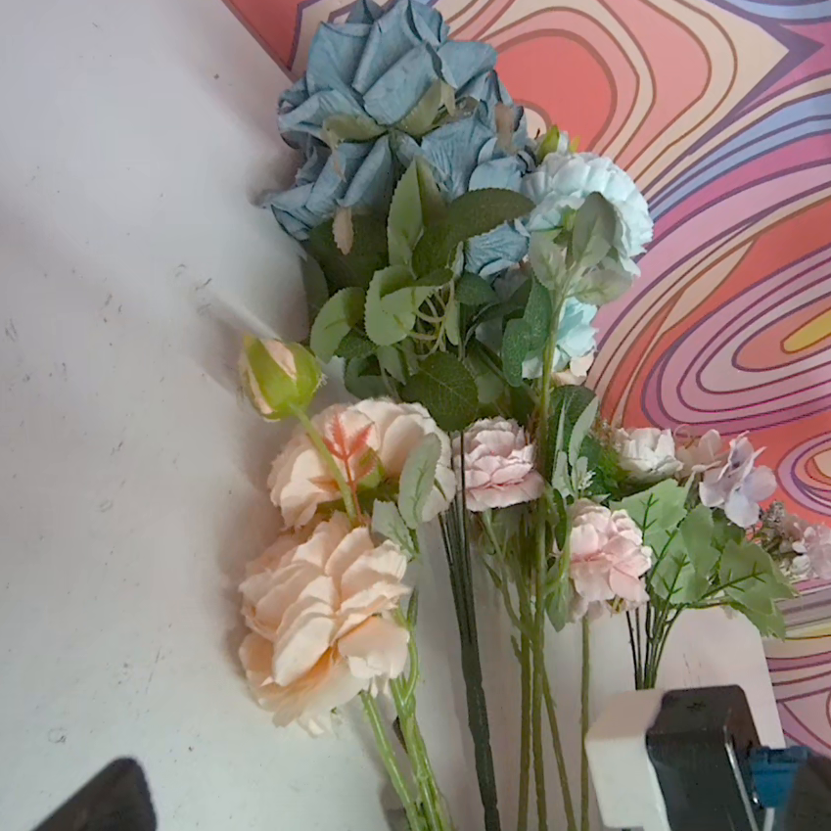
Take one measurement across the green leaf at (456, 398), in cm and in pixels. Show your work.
Actual size ≈ 3.7 cm
Edge pixels: (421, 368), (478, 417)
Size in pixels = sqrt((478 - 421)^2 + (417 - 368)^2) = 75 px
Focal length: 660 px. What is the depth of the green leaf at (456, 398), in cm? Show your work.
Distance = focal length * actual size / size in pixels = 660 * 3.7 / 75 = 32.6 cm
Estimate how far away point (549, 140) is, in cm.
37.4
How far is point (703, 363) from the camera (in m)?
0.613
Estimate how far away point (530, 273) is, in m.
0.355
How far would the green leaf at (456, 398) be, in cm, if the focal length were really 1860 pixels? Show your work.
Distance = focal length * actual size / size in pixels = 1860 * 3.7 / 75 = 91.8 cm
